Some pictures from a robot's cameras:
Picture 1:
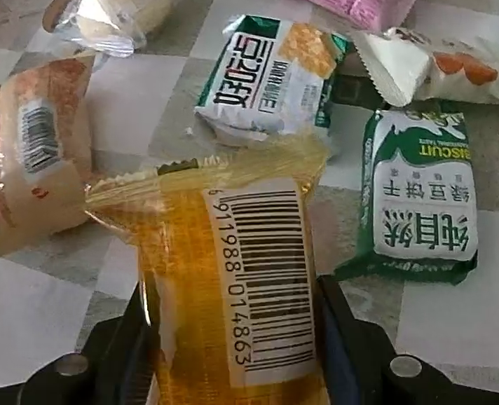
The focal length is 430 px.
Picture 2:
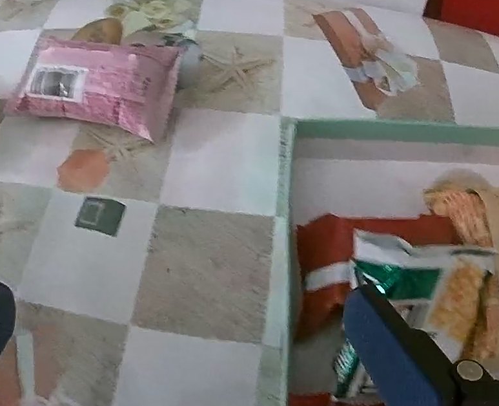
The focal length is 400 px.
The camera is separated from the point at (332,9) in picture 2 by 282 mm.
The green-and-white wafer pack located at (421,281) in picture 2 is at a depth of 127 mm.
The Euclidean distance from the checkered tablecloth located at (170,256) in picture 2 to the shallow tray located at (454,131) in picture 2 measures 173 mm.
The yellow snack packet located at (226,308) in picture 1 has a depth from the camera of 97 mm.
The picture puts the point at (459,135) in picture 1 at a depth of 158 mm.
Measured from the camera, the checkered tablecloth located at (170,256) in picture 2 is 193 mm away.
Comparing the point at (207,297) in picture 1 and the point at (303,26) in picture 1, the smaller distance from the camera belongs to the point at (207,297) in picture 1.
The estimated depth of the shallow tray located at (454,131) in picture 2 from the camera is 208 mm.
